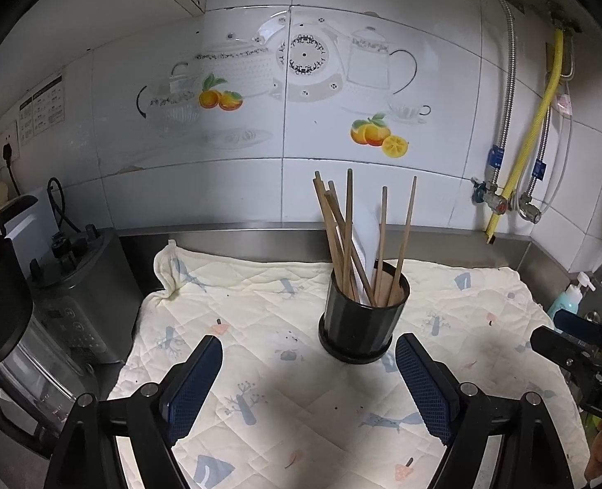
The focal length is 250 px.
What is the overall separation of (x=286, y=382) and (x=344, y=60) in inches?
18.33

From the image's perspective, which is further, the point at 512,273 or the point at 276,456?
the point at 512,273

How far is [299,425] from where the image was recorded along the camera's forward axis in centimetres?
24.9

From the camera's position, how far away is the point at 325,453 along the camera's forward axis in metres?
0.217

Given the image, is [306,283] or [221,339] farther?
[306,283]

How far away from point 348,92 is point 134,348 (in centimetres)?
51.5

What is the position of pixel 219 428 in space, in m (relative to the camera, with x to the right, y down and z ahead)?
(-0.101, 0.219, 0.236)

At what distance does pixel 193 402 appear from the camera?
7.4cm

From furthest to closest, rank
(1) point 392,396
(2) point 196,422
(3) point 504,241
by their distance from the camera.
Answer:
1. (3) point 504,241
2. (1) point 392,396
3. (2) point 196,422

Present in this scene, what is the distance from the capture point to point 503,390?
25.9cm

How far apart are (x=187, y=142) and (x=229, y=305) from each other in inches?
11.00

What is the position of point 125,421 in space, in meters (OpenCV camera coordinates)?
(-0.058, 0.055, 0.052)

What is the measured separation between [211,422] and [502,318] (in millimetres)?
556

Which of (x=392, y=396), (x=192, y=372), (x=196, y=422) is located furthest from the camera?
(x=392, y=396)

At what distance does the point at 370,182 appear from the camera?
0.412m

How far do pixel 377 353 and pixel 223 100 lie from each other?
0.435m

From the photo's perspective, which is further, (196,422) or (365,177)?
(365,177)

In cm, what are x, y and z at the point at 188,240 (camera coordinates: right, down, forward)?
(-19.4, -1.0, 40.9)

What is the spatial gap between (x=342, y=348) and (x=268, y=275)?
18.6 cm

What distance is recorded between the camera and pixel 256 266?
0.436 meters

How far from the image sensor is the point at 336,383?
30.4cm

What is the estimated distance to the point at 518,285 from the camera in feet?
1.472

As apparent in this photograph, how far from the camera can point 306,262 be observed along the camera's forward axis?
451mm
